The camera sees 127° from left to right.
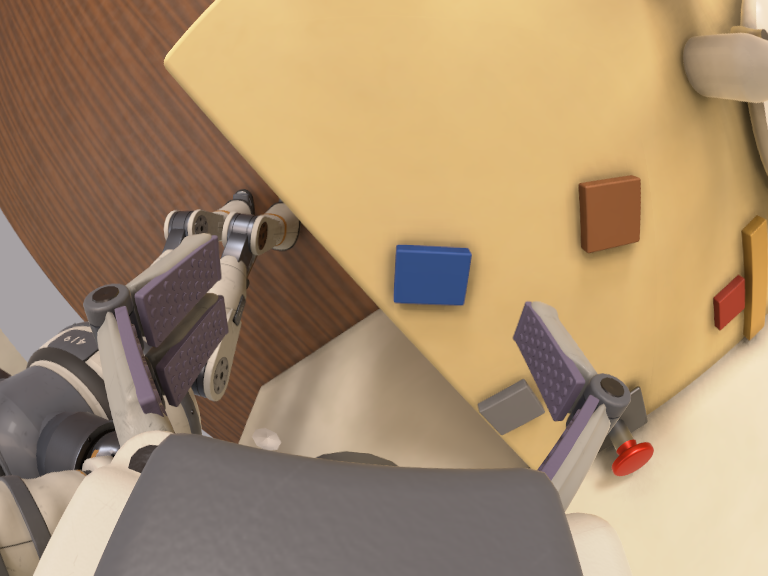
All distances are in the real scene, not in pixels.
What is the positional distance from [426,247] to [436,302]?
0.155 feet

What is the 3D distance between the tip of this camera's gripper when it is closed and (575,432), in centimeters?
8.6

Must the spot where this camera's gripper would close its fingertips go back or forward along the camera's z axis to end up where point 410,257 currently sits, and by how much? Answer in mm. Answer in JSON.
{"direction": "forward", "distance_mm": 135}

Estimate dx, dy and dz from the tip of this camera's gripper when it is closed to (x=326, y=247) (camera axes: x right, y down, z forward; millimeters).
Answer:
(-43, -39, 150)

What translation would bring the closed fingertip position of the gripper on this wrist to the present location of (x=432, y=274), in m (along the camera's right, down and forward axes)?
(0.044, -0.017, 0.142)

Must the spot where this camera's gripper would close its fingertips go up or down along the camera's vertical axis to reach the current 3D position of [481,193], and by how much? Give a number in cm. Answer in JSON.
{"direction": "up", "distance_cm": 7.9}

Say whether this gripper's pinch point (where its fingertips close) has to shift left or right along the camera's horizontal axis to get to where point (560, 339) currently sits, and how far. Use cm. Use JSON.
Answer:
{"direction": "right", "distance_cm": 6.5}

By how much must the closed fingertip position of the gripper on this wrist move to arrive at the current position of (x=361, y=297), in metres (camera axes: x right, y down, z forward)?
(-0.079, 0.029, 1.159)

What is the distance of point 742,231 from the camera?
0.25m

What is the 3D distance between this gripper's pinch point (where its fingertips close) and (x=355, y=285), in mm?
1141

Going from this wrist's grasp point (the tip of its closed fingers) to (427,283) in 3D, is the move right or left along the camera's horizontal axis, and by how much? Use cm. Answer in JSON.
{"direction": "right", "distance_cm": 4.0}

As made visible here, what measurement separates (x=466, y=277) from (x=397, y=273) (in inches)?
2.20

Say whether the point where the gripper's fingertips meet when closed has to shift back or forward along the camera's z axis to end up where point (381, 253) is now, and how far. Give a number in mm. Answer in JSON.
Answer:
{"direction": "forward", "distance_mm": 149}

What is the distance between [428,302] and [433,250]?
0.04 m

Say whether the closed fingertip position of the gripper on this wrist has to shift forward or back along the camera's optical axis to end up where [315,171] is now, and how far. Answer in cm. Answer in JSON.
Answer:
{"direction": "forward", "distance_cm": 11.8}

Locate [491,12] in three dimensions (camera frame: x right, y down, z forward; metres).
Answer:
(0.078, -0.200, 0.188)

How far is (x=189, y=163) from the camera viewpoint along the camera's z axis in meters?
1.05

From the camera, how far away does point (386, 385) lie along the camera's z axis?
91.1 centimetres

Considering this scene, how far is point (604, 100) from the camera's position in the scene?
0.21 m

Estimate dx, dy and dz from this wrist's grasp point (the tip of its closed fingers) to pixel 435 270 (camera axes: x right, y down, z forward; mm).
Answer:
(46, -20, 140)
